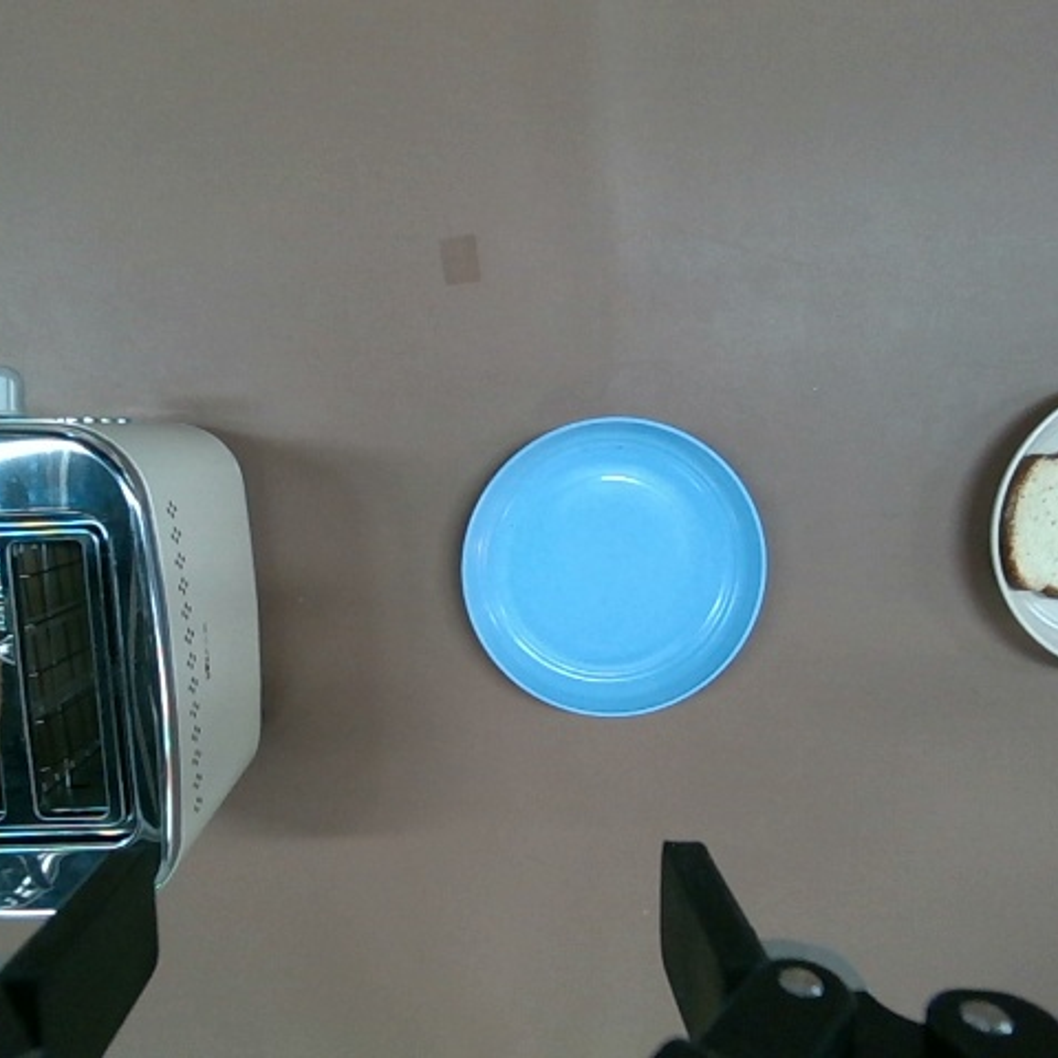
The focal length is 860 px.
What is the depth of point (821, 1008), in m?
0.098
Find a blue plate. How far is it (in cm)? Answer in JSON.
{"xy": [616, 538], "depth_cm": 57.3}
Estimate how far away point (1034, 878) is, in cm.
61.0
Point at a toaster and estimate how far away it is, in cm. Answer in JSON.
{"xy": [100, 523], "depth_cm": 39.9}
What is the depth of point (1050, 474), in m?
0.552
